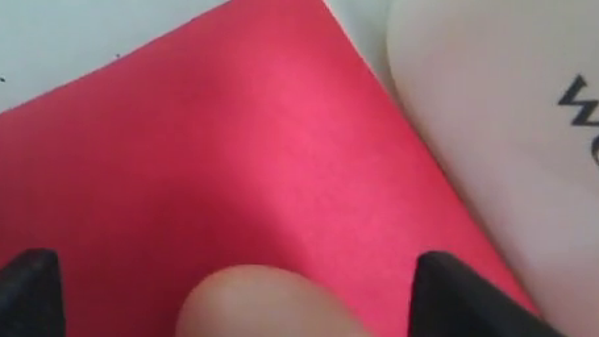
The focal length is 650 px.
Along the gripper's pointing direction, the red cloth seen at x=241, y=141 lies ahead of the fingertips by 5.3 centimeters.
